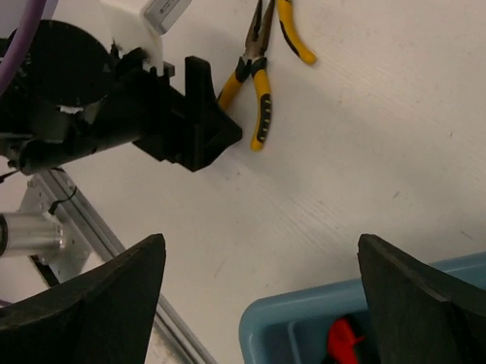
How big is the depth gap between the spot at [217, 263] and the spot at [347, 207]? around 3.3 in
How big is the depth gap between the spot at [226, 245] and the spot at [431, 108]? around 4.6 in
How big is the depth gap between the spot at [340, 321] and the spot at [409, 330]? around 8.2 in
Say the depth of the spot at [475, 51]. around 11.4 in
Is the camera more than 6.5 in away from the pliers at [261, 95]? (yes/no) yes
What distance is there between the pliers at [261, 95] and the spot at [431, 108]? around 6.4 in
